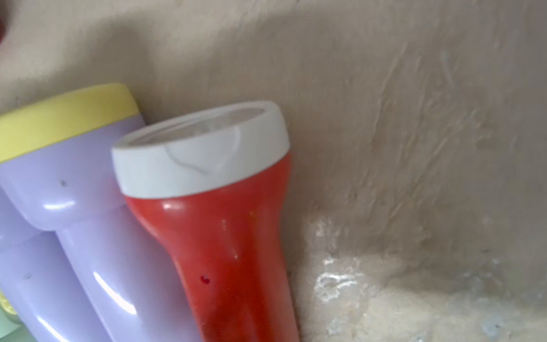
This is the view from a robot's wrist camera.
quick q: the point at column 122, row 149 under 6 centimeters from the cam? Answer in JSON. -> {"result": false}
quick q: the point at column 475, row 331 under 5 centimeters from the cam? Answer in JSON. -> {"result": false}
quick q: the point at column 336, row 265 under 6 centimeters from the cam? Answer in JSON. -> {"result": false}
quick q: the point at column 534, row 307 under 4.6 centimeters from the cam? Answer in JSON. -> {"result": false}
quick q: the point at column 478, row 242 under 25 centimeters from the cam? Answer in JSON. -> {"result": true}
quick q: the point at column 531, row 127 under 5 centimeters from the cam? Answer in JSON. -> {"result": false}
